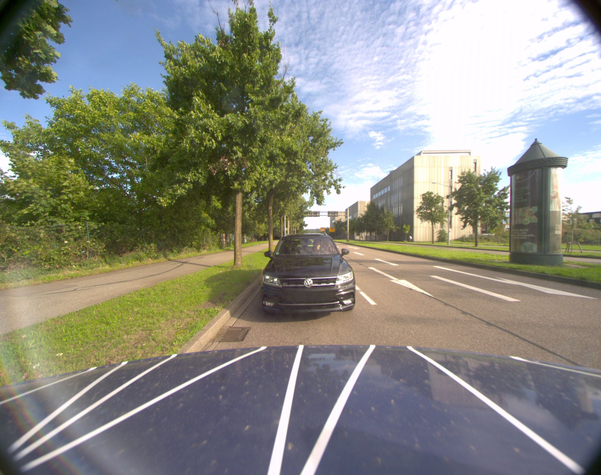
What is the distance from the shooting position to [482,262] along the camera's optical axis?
10.5 meters

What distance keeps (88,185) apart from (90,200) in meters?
1.09

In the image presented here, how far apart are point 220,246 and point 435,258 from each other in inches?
712

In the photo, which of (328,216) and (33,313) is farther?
(328,216)

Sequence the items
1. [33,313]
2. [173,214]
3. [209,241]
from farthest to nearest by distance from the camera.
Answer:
[209,241] → [173,214] → [33,313]

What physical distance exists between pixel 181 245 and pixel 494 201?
35218mm

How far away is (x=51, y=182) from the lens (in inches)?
350

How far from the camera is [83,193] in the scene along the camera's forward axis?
9523 millimetres

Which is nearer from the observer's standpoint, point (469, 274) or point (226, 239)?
point (469, 274)

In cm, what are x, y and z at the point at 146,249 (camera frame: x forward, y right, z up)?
(1069, -787, -51)

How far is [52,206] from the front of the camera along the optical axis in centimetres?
835

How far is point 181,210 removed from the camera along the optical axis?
13.3m

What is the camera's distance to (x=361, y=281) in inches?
298

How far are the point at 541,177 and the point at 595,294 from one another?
17.8ft

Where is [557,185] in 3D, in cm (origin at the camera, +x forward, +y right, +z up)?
(842, 1022, 216)

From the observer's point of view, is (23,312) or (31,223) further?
(31,223)

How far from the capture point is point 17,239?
5.87m

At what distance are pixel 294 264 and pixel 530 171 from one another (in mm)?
10937

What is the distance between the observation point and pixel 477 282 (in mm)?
6956

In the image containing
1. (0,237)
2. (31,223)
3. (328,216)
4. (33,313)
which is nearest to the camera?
(33,313)

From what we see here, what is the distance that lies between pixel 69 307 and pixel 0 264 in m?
3.38

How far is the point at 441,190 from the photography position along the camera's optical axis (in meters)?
57.1

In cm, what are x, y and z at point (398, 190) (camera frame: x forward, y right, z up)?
(6806, 3104, 1591)
